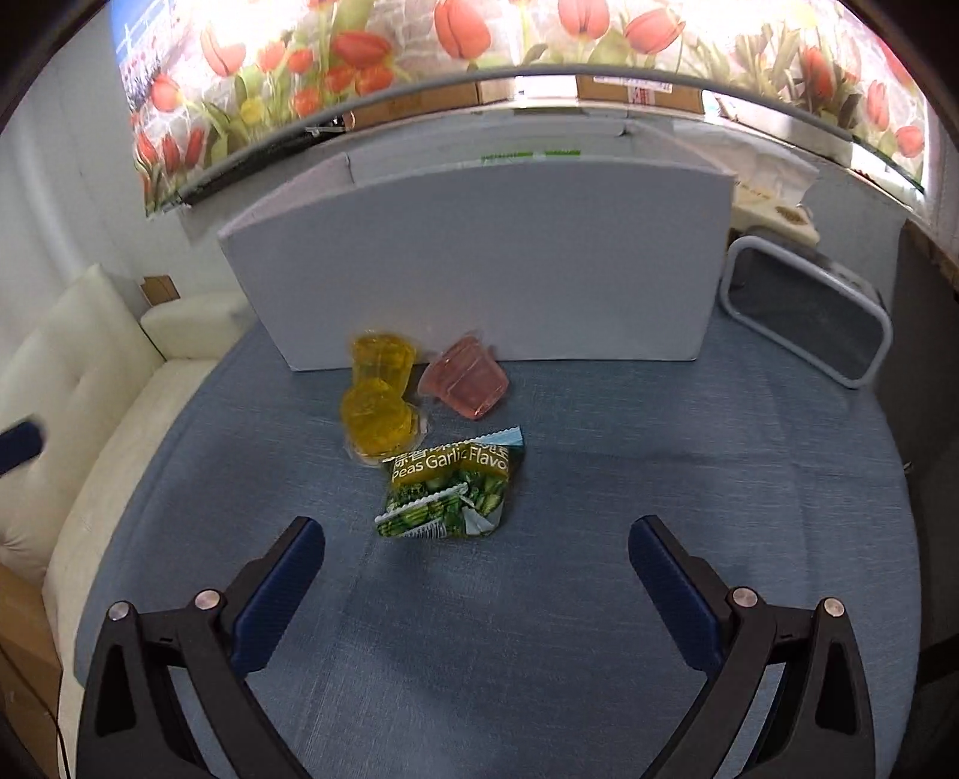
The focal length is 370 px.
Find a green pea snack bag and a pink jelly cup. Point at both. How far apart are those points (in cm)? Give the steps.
Green pea snack bag: at (448, 491), depth ~ 14.0 cm
Pink jelly cup: at (464, 377), depth ~ 18.2 cm
Offset in the image plane ~ 4.8 cm
Depth offset = 18.2 - 14.0 = 4.2 cm
Straight-line distance = sqrt(offset in the image plane**2 + depth offset**2) = sqrt(4.8**2 + 4.2**2) = 6.4 cm
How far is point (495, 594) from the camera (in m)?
0.14
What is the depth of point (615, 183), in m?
0.13
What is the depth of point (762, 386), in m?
0.18
